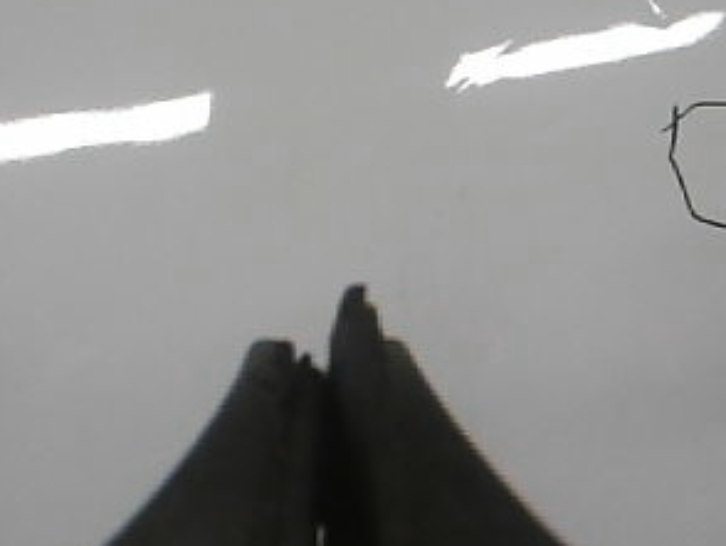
Find out if the spot at [302, 97] is farther than 90 cm from the camera
Answer:
No.
what is distance of the spot at [156, 114] to the camera
Answer in centimeters. A rough figure will do.
Answer:
46 cm.
The spot at [292, 3] is how far from the camera? Answer in centimeters. A rough figure will do.
Answer:
49 cm.
